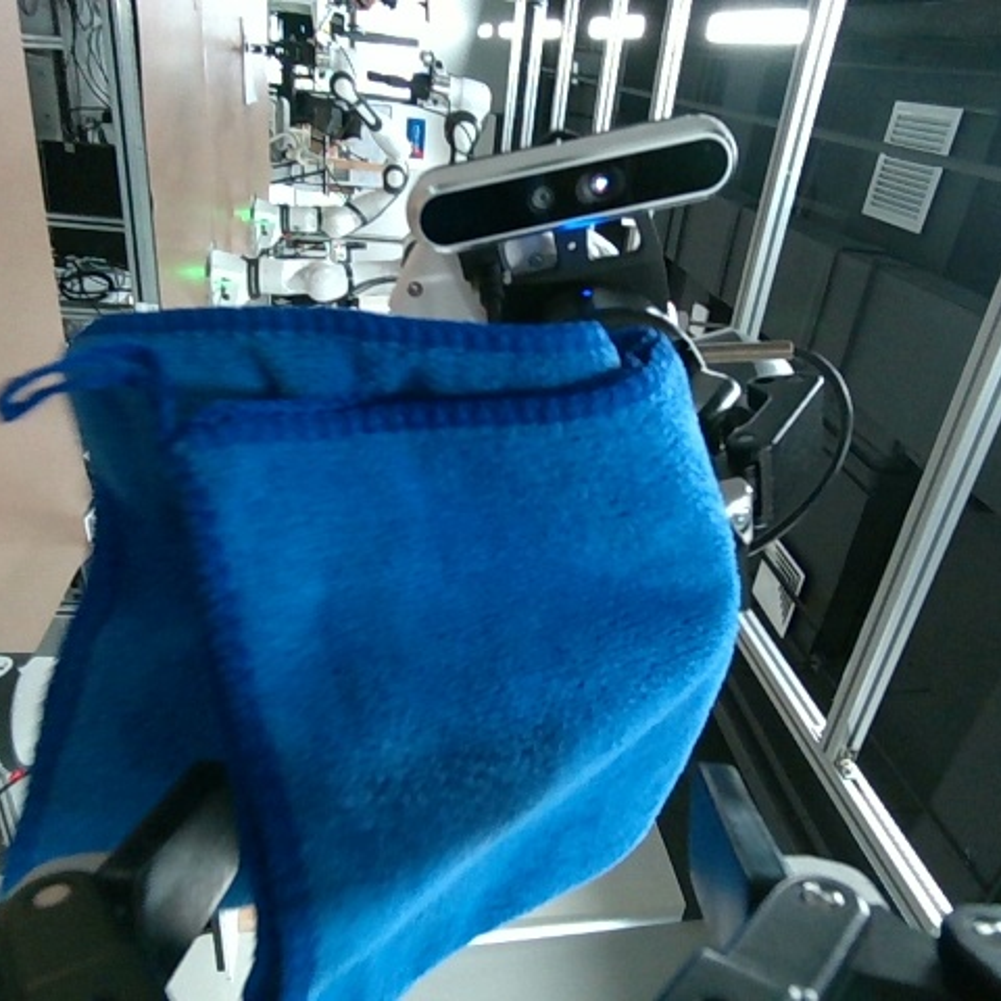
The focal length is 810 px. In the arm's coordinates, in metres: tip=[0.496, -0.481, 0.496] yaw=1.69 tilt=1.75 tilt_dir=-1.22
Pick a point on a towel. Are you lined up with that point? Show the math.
Towel: at (413, 572)
Where the gripper would land, going straight down: (464, 815)
Offset right in the image ≈ 0.024 m (measured parallel to the ground, though from here the point appears left of the landing spot)
Offset up in the image ≈ -0.048 m (measured parallel to the ground, though from here the point appears above the landing spot)
Image right, in the arm's axes = (cos(yaw), sin(yaw)) = (cos(1.69), sin(1.69)) = (-0.119, 0.993)
Image up, in the arm's axes = (-sin(yaw), cos(yaw)) = (-0.993, -0.119)
Move = offset right · image right + offset up · image up = 0.024 · (-0.119, 0.993) + (-0.048) · (-0.993, -0.119) = (0.045, 0.030) m
Goal = tip + move = (0.496, -0.481) + (0.045, 0.030) = (0.541, -0.451) m
Distance to move = √(0.045² + 0.030²) = 0.054 m
Lined up (within 0.02 m)? 0.054 ≥ 0.02, so no
